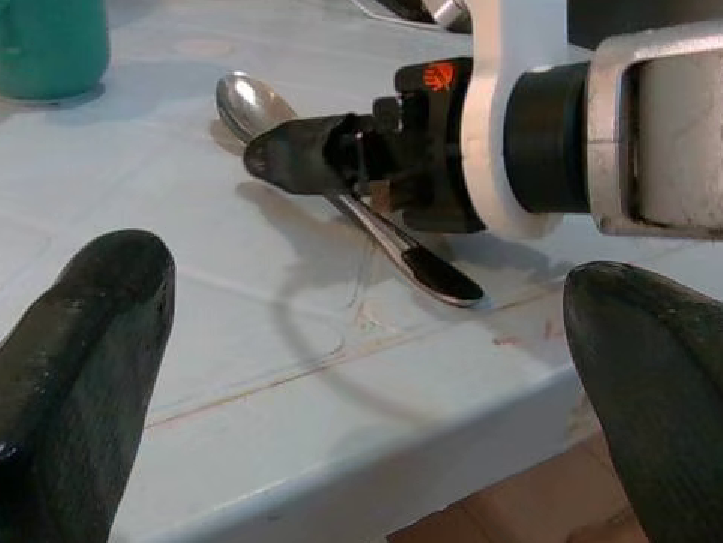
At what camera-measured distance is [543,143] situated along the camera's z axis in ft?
0.555

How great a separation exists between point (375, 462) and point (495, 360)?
52 millimetres

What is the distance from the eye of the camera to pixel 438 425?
16.5cm

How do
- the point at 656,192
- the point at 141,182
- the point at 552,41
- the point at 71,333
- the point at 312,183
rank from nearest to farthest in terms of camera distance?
the point at 71,333 < the point at 656,192 < the point at 552,41 < the point at 312,183 < the point at 141,182

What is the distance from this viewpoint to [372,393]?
0.555 feet

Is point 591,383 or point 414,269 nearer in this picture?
point 591,383

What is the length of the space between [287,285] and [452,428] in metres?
0.071

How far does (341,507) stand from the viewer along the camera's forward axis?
0.507ft

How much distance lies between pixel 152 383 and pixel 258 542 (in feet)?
0.230

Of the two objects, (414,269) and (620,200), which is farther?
(414,269)

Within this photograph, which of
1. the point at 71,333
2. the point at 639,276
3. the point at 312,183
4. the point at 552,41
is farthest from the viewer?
the point at 312,183

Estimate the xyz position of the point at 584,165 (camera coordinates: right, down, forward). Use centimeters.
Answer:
(6.1, -2.9, 16.8)

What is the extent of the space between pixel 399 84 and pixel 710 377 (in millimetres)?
153

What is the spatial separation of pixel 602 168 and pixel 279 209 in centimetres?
13.0

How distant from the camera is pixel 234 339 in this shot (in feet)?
0.588

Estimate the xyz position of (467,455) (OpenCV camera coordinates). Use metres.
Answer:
(0.030, 0.051, 0.176)

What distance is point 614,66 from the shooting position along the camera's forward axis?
152 millimetres

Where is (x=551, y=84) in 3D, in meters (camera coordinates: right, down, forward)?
(0.053, -0.052, 0.170)

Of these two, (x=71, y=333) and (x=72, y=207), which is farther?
(x=72, y=207)

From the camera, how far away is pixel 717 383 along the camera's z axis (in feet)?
0.220

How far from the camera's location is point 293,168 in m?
0.223

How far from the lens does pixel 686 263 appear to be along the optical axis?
0.248m

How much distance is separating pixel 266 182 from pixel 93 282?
0.176 meters
